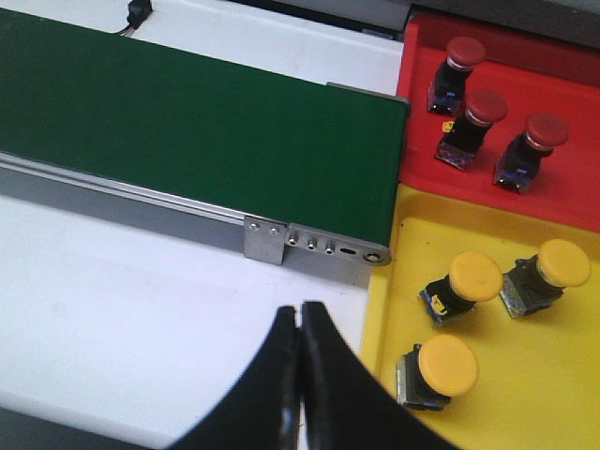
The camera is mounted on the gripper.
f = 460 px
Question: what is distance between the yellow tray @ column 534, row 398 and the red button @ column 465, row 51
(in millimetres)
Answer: ~314 millimetres

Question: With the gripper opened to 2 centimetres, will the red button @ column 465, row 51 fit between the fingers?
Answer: no

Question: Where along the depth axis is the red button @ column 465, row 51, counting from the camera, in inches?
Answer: ~17.7 inches

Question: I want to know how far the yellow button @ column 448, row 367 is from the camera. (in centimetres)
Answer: ~29.0 centimetres

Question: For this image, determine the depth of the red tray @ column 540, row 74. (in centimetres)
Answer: ~55.6 centimetres

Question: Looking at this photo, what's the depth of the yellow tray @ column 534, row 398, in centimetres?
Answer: ~35.9 centimetres

